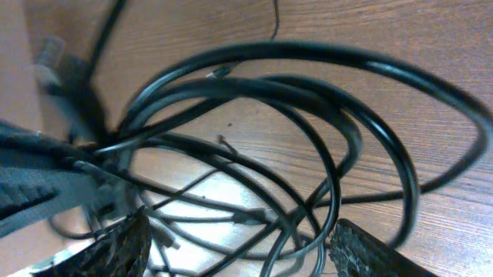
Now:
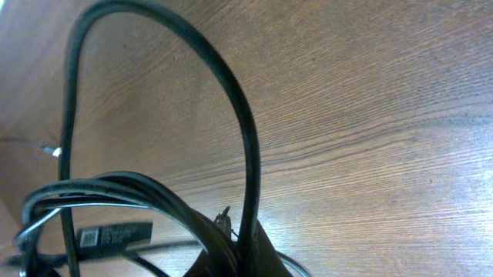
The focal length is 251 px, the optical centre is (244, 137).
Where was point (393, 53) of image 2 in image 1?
out of view
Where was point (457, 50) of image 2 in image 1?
out of view
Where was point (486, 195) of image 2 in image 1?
out of view
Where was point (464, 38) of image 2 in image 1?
out of view
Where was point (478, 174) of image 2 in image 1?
out of view
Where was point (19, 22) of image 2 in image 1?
out of view
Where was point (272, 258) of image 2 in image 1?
on the gripper
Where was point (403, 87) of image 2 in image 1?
out of view
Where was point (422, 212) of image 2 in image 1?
out of view
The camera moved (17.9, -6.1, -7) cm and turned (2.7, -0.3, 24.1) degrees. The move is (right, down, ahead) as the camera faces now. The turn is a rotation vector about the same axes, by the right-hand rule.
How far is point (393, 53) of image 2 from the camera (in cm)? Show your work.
In image 1: out of view, so can't triangulate
Estimated depth ~ 19.5 cm
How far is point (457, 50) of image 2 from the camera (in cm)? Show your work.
In image 1: out of view, so can't triangulate
Estimated depth ~ 17.7 cm
